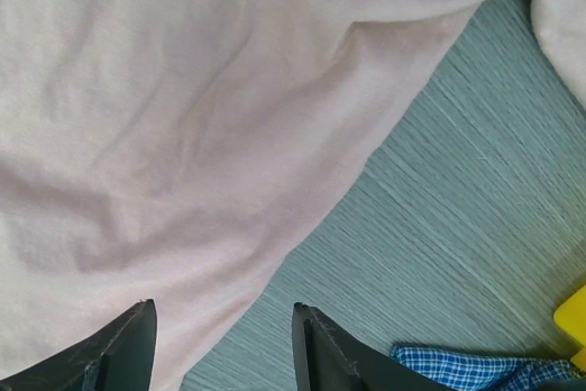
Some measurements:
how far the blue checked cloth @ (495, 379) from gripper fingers 9.2 inches
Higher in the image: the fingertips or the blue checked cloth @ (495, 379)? the fingertips
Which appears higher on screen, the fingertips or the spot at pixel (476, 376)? the fingertips
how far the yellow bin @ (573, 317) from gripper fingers 9.6 inches
